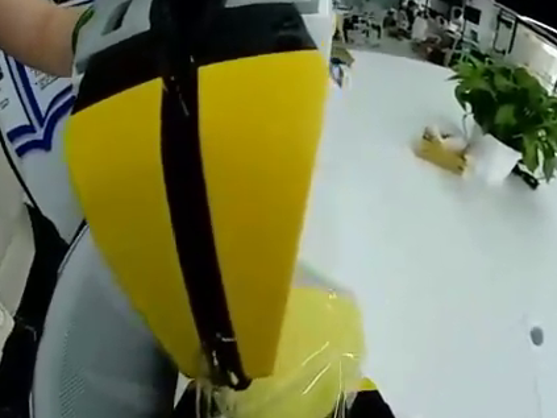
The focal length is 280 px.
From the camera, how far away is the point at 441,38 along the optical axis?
4.12m

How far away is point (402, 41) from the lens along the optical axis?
15.534 feet

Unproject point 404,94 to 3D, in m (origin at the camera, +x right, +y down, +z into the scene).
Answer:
(0.496, -0.471, 0.963)

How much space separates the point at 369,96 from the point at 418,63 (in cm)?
89.4

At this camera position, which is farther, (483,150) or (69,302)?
(483,150)

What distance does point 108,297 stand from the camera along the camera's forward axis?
29.7cm

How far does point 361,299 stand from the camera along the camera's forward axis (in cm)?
38.1

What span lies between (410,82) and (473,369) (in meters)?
1.20

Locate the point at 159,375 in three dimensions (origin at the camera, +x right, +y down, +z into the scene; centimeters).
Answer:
(-16.4, 22.1, 30.4)

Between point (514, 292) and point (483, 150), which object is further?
point (483, 150)

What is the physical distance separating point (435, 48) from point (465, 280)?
5.80 m

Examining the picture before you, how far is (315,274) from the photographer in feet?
1.36

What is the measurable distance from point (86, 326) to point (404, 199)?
0.58 m

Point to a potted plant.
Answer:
[510, 108]

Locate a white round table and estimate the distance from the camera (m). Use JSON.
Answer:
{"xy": [450, 273], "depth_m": 0.403}

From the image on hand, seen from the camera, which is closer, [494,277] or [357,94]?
[494,277]

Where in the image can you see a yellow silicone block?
[300, 385]

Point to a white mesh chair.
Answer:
(102, 379)

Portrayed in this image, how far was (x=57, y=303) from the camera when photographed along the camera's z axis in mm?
230

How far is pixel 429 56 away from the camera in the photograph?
14.305ft

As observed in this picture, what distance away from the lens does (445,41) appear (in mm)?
4090
